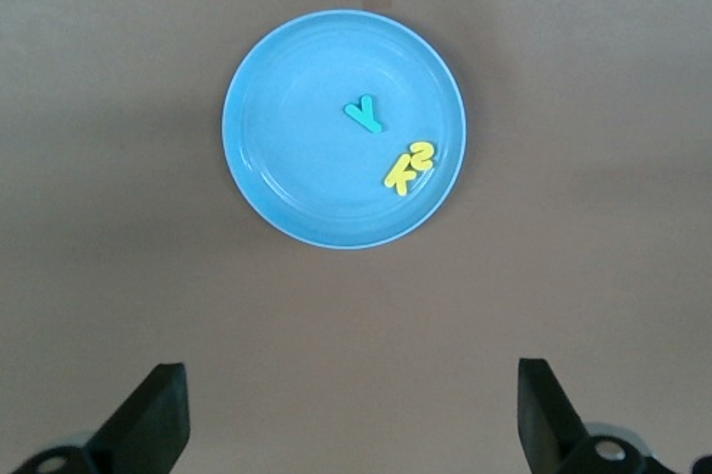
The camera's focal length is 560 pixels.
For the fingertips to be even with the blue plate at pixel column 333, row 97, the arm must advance 12 inches.
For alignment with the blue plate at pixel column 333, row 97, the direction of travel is left.
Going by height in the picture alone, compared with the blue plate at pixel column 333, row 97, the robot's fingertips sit lower.
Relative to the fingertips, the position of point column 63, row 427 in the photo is lower.
